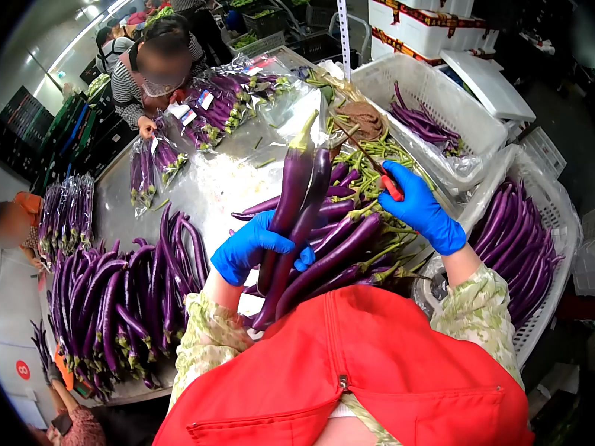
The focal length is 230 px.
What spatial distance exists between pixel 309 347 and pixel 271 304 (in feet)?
0.439

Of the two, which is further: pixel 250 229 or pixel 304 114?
pixel 304 114

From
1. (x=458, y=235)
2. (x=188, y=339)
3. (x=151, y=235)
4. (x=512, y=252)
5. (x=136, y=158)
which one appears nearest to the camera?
(x=458, y=235)

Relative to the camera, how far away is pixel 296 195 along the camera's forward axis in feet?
0.887

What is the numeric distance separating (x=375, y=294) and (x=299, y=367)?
0.721 feet

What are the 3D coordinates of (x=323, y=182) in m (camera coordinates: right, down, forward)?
(0.033, -0.052, 0.288)

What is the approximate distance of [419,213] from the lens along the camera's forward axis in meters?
0.281

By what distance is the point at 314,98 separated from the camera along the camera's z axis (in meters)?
0.711

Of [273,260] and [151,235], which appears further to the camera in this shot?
[151,235]

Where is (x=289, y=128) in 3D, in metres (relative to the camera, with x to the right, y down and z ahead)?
(-0.030, -0.307, 0.699)

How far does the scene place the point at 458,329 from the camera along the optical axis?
10.28 inches

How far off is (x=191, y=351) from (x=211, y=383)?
4.23 inches

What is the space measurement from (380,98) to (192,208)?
3.228 ft

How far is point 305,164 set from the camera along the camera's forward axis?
249 mm

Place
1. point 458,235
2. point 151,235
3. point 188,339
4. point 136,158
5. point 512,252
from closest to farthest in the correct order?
point 458,235 < point 188,339 < point 512,252 < point 151,235 < point 136,158

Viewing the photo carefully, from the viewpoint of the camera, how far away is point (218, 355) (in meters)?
0.289

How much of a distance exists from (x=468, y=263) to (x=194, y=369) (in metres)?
0.418

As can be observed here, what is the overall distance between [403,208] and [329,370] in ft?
0.738

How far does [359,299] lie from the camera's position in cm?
34.2

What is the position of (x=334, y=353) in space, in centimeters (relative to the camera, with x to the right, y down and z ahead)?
(3.8, 14.2, 21.7)

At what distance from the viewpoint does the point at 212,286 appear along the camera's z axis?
315 mm

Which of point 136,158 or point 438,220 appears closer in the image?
point 438,220

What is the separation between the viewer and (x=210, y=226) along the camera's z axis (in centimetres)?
63.7
